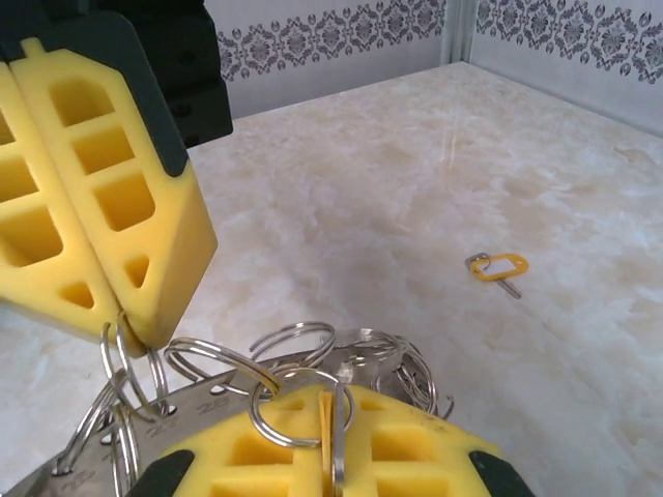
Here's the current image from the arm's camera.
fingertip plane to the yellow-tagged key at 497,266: 221 mm
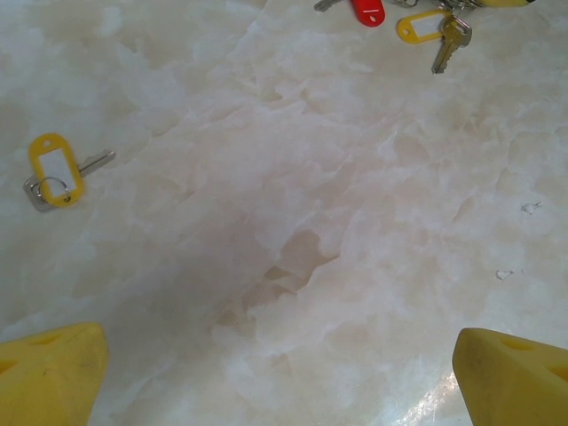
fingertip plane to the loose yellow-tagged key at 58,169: 124 mm
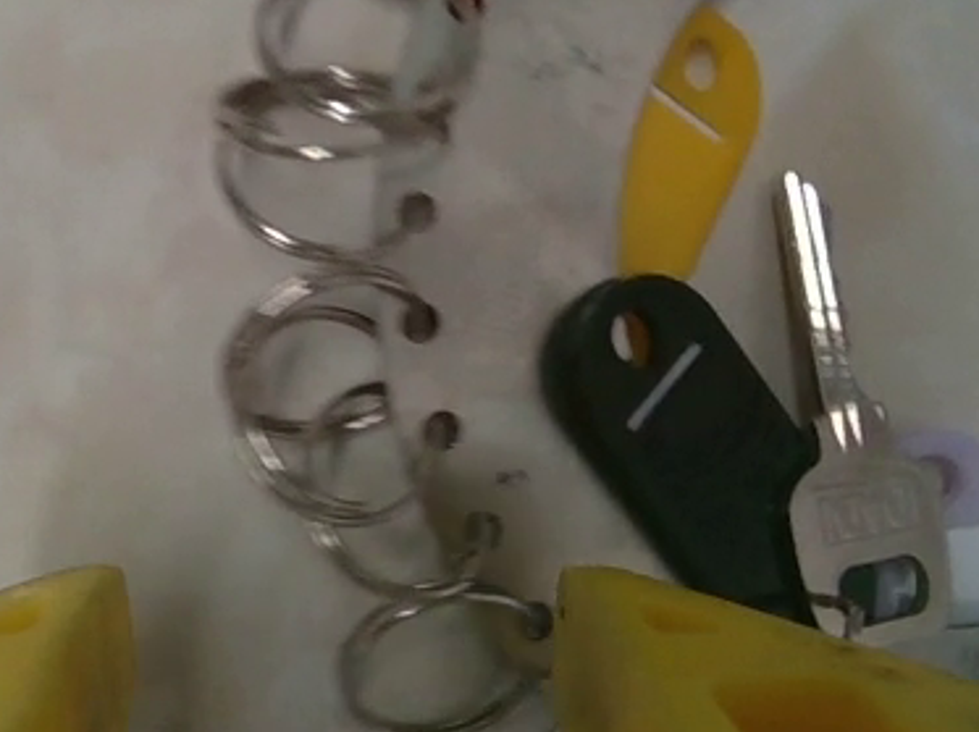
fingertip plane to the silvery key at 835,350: 34 mm
